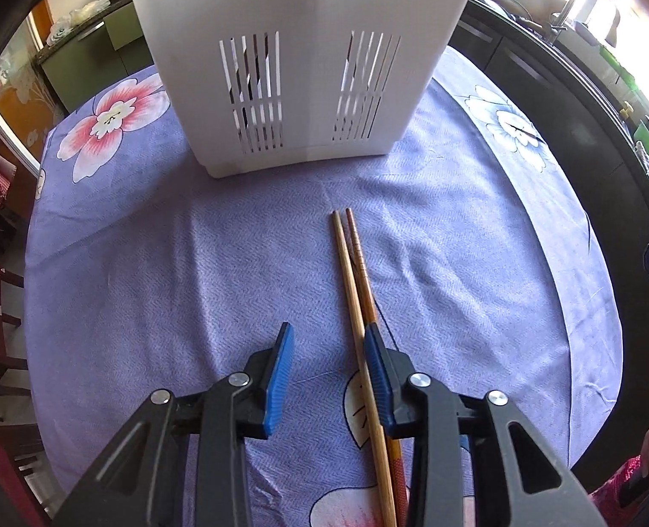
Camera distance of the purple flowered tablecloth located at (160, 264)? Give it in mm.

134

From the camera, how far is point (380, 226)? Give it in mm.

153

I want to know how far the purple flowered tablecloth located at (160, 264) is from the white slotted utensil holder located at (297, 73). Give it in mm.

127

What distance separates the white slotted utensil holder located at (297, 73) from the camera? Give it in mm.

93

Which is more close to camera, point (309, 423) or point (402, 379)?

point (402, 379)

distance camera point (417, 347)
Give it in mm.

132

Of point (155, 406) and point (505, 369), which sits deeper in the scene?

point (505, 369)

